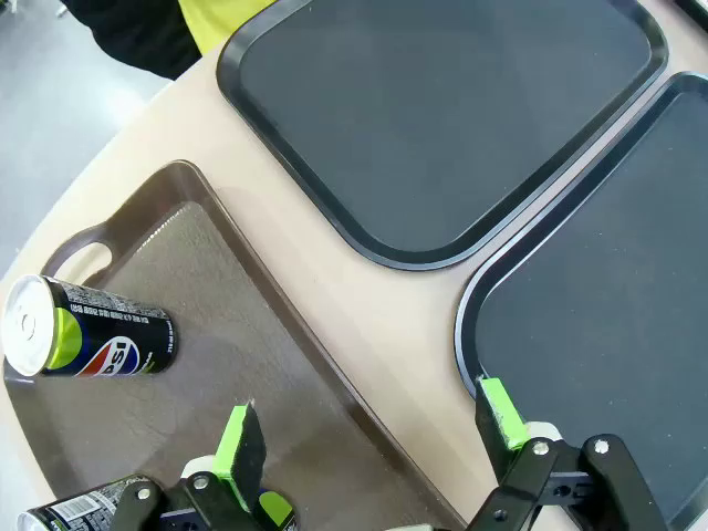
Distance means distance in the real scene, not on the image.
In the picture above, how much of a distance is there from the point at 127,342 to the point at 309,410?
11.9cm

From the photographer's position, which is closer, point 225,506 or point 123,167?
point 225,506

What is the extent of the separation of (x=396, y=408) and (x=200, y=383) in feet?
0.436

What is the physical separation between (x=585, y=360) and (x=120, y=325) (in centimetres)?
28.2

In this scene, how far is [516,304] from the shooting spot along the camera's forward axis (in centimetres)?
23.5

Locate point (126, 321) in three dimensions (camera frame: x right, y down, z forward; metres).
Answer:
(-0.131, 0.029, 0.205)

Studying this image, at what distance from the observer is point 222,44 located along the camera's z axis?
30.3 centimetres

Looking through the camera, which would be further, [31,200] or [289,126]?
[31,200]

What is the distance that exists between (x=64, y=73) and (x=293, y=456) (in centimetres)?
180.9

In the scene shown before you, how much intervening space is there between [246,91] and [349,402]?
24.1 centimetres

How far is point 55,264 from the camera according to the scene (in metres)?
0.264

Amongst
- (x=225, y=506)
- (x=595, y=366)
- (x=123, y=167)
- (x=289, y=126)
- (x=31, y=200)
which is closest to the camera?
(x=225, y=506)

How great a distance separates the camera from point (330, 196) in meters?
0.263

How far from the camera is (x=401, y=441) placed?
23.3 cm

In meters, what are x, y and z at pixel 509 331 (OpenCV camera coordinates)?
(0.096, 0.037, 0.233)

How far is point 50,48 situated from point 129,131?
185.4 centimetres

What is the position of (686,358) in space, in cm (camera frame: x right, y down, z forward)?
(23.6, 6.3, 20.9)

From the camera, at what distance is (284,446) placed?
0.241 m

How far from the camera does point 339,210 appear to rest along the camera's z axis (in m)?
0.260

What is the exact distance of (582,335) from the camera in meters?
0.225

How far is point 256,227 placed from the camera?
10.58 inches

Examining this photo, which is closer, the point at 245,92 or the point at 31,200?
the point at 245,92

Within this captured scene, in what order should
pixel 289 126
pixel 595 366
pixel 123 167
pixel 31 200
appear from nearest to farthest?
1. pixel 595 366
2. pixel 289 126
3. pixel 123 167
4. pixel 31 200
